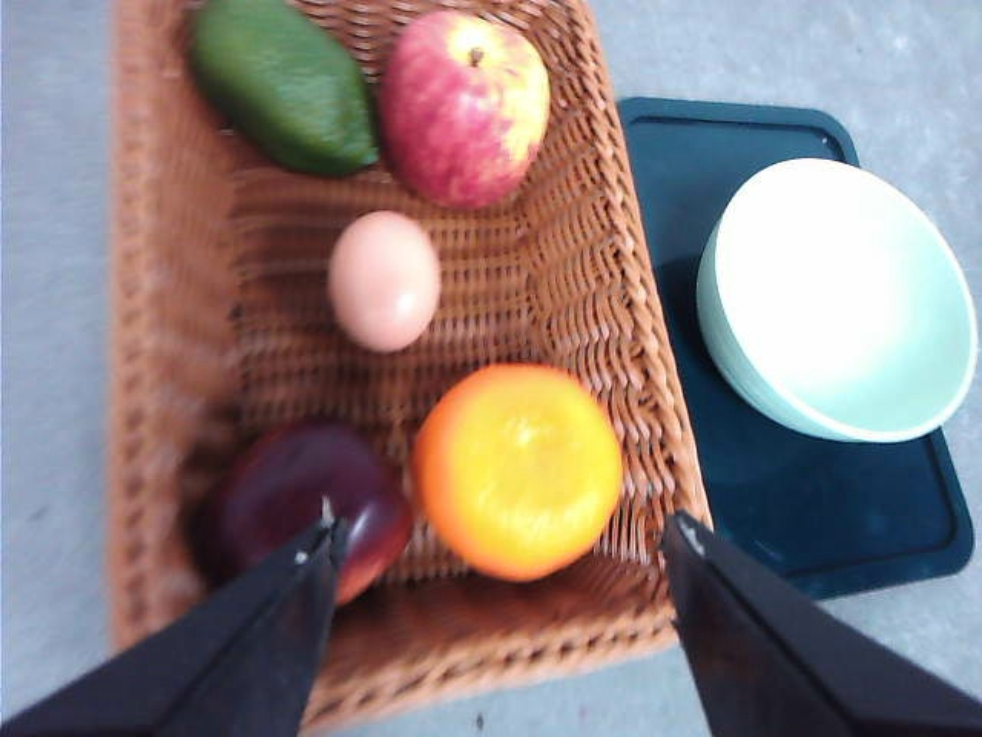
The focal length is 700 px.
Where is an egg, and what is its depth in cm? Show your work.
Position in the image: (384, 269)
Endpoints: (383, 211), (383, 350)
Span in the image = 350 - 211 = 139 px
Real span ≈ 5.7 cm
Distance from the camera = focal length * real span / span in the image = 700 * 5.7 / 139 = 28.7 cm
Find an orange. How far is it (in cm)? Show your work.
Position in the image: (516, 453)
Endpoints: (444, 396), (591, 542)
Span in the image = sqrt((591 - 444)^2 + (542 - 396)^2) = 207 px
Real span ≈ 7.4 cm
Distance from the camera = focal length * real span / span in the image = 700 * 7.4 / 207 = 25.0 cm
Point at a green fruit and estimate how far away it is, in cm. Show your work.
Position in the image: (287, 85)
Endpoints: (246, 133), (329, 36)
Span in the image = sqrt((329 - 246)^2 + (133 - 36)^2) = 128 px
Real span ≈ 5.2 cm
Distance from the camera = focal length * real span / span in the image = 700 * 5.2 / 128 = 28.4 cm
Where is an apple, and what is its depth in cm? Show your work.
Position in the image: (465, 80)
Endpoints: (381, 87), (543, 135)
Span in the image = sqrt((543 - 381)^2 + (135 - 87)^2) = 169 px
Real span ≈ 6.8 cm
Distance from the camera = focal length * real span / span in the image = 700 * 6.8 / 169 = 28.2 cm
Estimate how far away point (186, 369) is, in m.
0.24
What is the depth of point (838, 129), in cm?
42.6
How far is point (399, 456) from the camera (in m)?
0.29
